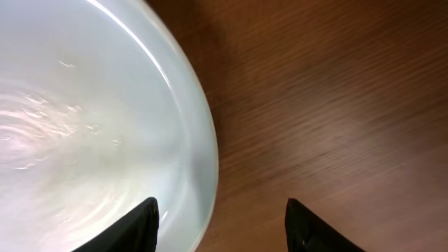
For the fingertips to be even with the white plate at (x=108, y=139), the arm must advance 25 millimetres.
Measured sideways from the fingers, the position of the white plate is 55 millimetres to the left.
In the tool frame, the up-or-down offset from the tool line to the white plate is 19 millimetres up.
